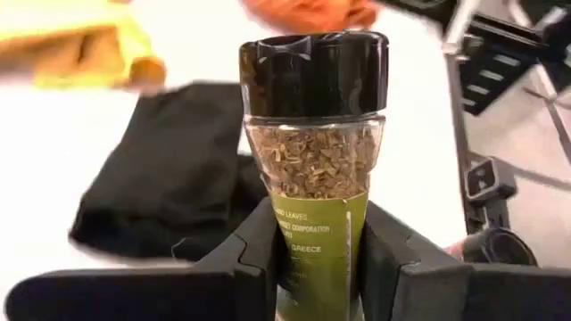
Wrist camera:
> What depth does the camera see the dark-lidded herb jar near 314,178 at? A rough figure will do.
7 centimeters
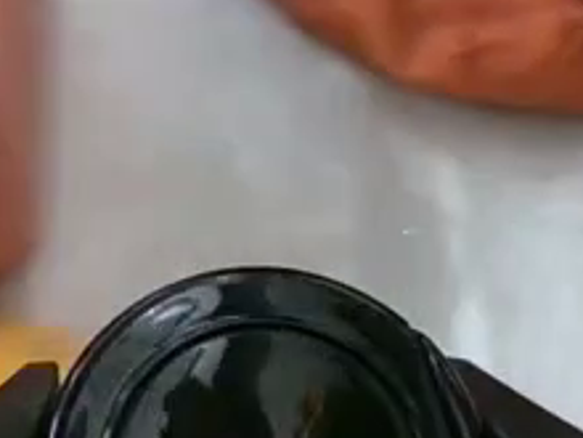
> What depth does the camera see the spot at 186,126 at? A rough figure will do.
44 centimeters
